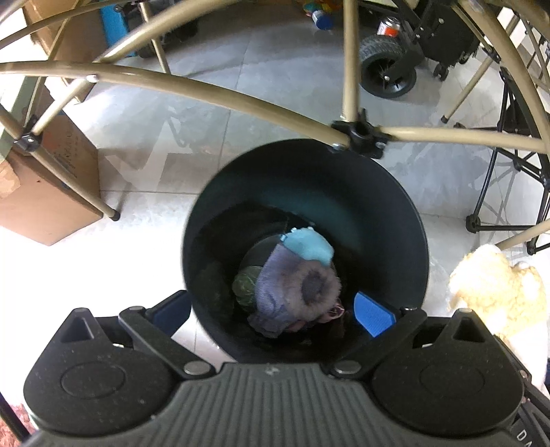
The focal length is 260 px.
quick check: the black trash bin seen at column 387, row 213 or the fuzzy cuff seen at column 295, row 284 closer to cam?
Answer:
black trash bin
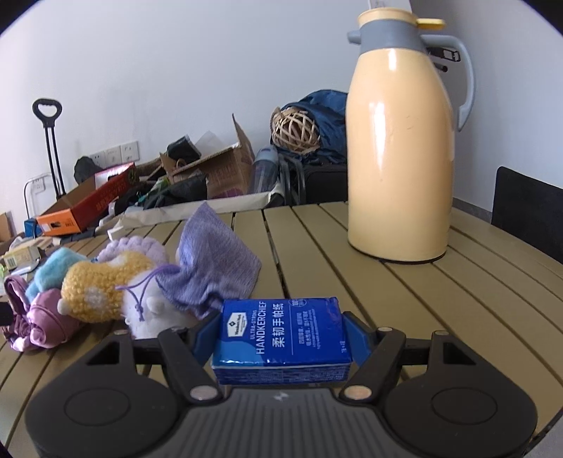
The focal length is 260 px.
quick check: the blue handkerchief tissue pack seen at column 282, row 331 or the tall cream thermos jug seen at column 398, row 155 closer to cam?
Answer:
blue handkerchief tissue pack
